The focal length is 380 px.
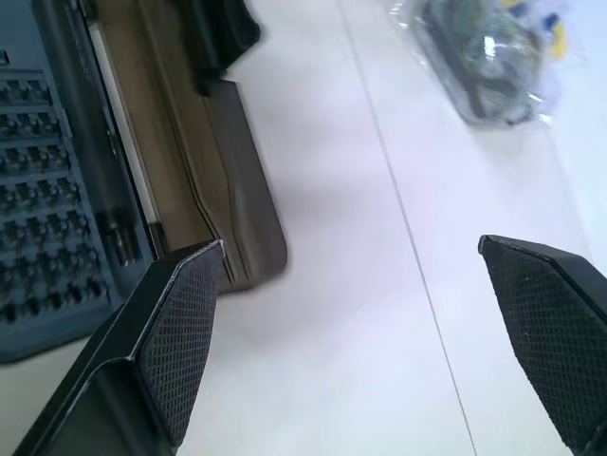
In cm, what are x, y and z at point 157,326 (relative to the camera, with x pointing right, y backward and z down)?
(-2.4, -6.3, 1.7)

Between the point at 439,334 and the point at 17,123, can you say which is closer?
the point at 17,123

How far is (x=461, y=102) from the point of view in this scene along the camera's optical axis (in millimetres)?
412

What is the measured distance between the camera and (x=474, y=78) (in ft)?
1.314

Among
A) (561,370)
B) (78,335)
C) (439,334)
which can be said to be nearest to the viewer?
(561,370)

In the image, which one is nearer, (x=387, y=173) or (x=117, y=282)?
(x=117, y=282)

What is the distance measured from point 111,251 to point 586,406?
7.36 inches

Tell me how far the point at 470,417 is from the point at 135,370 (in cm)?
35.8

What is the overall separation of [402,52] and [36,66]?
34.3 cm

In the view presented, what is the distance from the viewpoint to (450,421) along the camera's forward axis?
31.7 cm

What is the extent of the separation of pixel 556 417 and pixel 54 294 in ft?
0.616

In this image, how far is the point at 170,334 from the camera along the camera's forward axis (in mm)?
67

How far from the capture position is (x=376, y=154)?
1.112ft

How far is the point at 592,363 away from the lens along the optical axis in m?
0.063

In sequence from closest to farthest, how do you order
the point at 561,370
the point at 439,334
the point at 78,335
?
the point at 561,370, the point at 78,335, the point at 439,334

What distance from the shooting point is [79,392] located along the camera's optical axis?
53 millimetres

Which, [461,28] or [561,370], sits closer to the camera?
[561,370]

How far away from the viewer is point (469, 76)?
400mm

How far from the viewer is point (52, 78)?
0.194 metres

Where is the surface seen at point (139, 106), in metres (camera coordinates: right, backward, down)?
(-0.090, -0.211, -0.068)

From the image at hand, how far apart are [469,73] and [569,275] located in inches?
15.52

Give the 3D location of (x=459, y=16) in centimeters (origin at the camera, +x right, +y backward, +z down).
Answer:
(16.2, -37.9, -21.4)

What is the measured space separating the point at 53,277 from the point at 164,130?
94 millimetres
